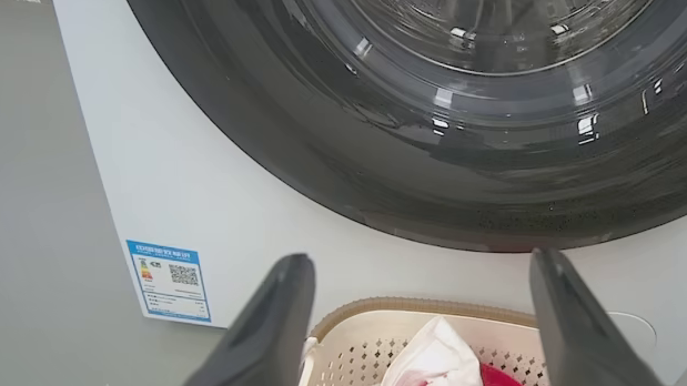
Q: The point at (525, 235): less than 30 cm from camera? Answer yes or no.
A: No
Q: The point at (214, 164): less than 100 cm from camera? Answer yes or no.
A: Yes
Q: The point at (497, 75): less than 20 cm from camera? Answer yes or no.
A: No
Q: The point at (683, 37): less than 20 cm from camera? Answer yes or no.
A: No
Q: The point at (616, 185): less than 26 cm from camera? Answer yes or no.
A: No
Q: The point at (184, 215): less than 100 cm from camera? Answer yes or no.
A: Yes
